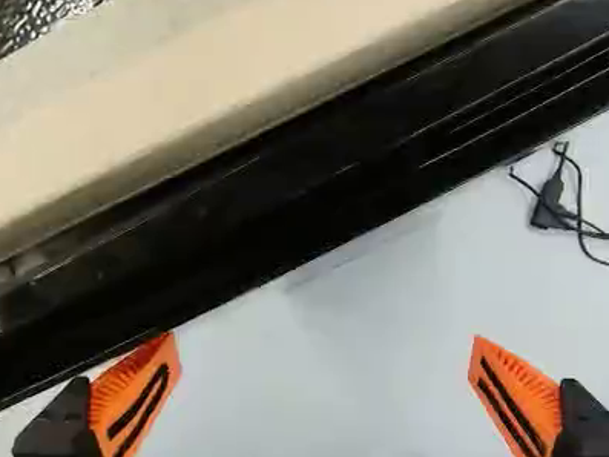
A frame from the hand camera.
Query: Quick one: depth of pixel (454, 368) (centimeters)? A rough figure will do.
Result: around 86 centimeters
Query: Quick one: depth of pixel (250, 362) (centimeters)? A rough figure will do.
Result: around 88 centimeters
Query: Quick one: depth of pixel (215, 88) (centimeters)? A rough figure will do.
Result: around 13 centimeters
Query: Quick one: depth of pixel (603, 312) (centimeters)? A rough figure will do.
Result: around 84 centimeters
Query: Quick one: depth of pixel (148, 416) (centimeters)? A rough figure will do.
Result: around 15 centimeters
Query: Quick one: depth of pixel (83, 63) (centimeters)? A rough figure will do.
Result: around 13 centimeters
